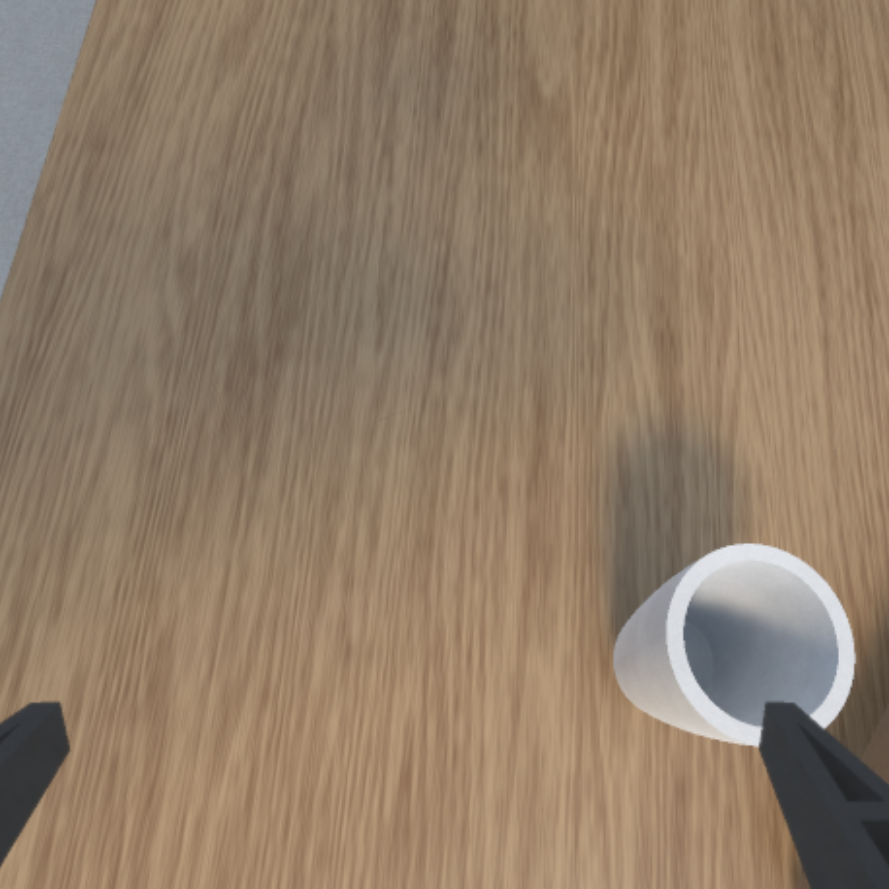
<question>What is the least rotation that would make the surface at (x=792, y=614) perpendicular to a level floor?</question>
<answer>~3°</answer>
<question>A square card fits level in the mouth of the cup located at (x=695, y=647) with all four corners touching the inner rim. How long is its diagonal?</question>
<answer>~0.045 metres</answer>
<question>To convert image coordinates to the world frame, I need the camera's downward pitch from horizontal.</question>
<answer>~71°</answer>
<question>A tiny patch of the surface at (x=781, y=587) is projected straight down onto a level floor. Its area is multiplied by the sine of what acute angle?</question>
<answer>~2°</answer>
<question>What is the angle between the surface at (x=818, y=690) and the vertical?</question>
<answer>~2°</answer>
